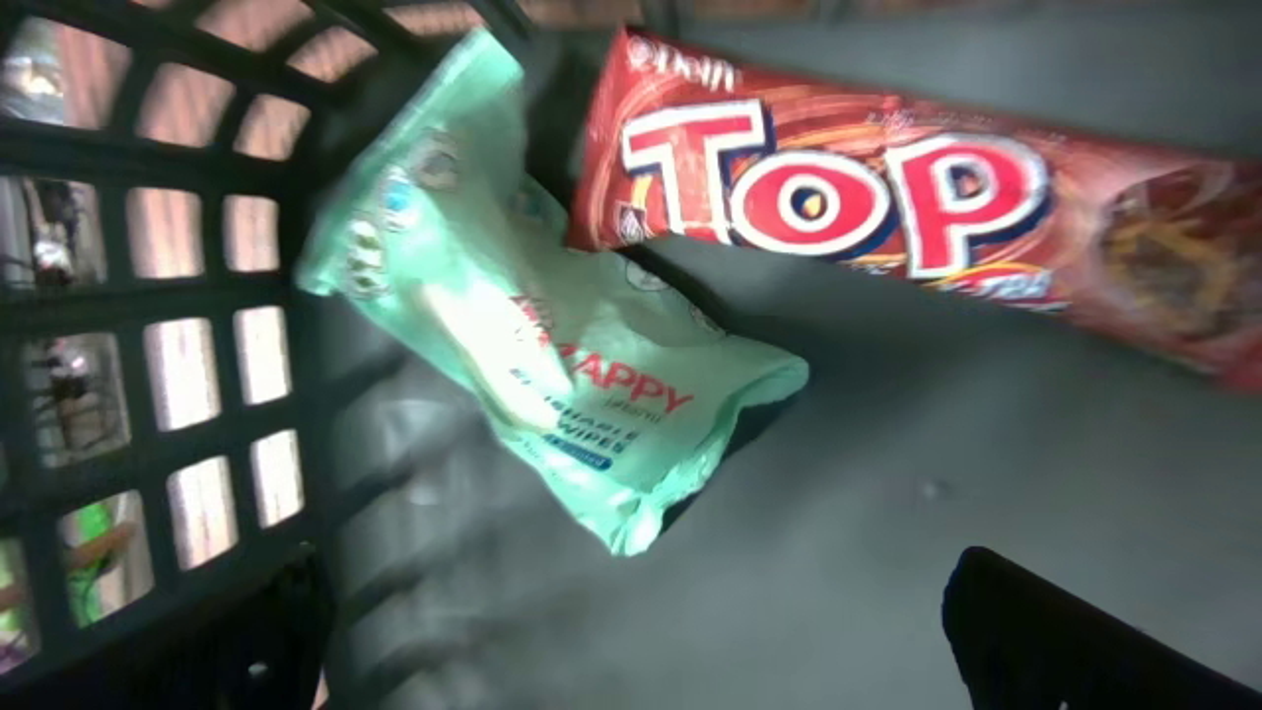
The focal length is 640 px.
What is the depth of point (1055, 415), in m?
0.161
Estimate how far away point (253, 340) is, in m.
0.164
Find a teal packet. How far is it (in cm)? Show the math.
Pixel: (612, 381)
Edges: (376, 143), (714, 465)
Span in pixels = sqrt((714 - 376)^2 + (465 - 143)^2) = 467 px
Physical span ≈ 10.2 cm
Depth = focal length * physical span / span in pixels = 640 * 10.2 / 467 = 14.0 cm
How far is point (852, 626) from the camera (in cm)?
17.9
